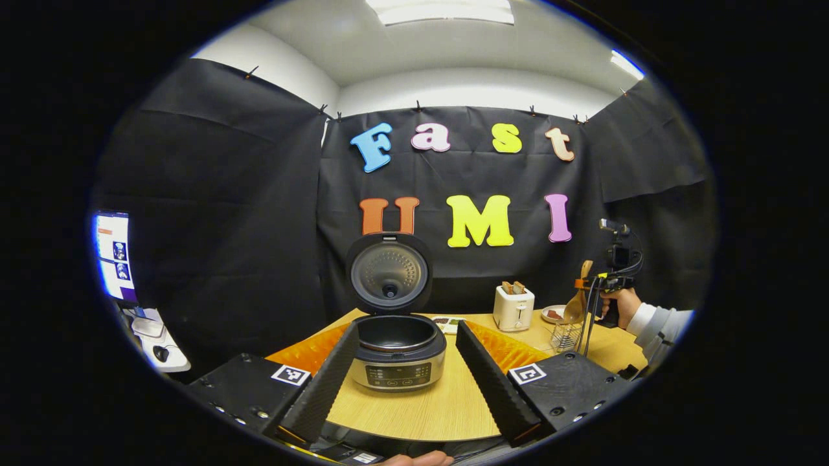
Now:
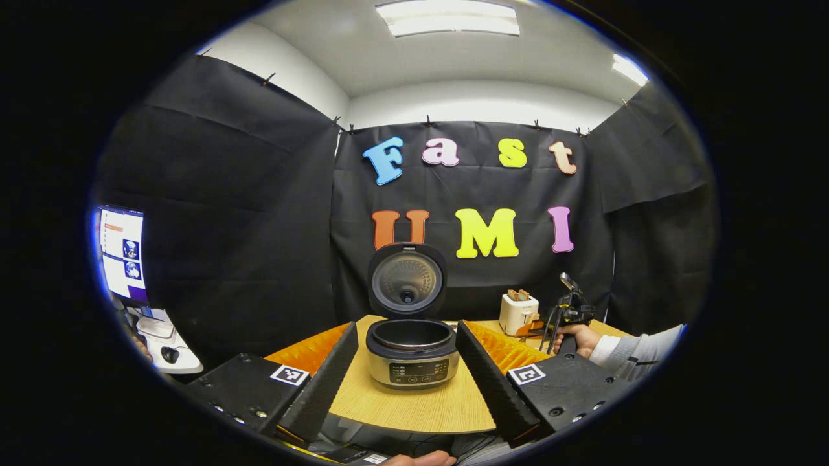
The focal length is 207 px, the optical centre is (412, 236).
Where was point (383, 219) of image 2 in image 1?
[371, 207]
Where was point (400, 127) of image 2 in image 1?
[389, 113]
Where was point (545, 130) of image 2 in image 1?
[541, 116]
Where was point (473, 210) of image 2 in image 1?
[465, 197]
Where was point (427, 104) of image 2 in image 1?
[418, 91]
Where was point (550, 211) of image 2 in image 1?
[547, 198]
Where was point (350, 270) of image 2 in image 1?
[339, 262]
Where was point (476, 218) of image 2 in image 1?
[469, 205]
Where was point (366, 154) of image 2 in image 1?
[354, 141]
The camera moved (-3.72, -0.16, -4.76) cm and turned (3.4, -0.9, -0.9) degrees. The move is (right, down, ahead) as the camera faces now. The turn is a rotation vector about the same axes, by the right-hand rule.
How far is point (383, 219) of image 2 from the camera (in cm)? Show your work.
Match in image 1: (371, 207)
Lens distortion: small
Without the rotation = (371, 207) rotated by (-3.4, 0.9, 0.9) degrees = (375, 219)
Shift in x = 375 - 383 = -8 px, too small to triangulate
Estimated depth ~ 110.2 cm
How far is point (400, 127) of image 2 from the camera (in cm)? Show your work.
Match in image 1: (389, 113)
Lens distortion: too large to triangulate
Estimated depth ~ 116.5 cm
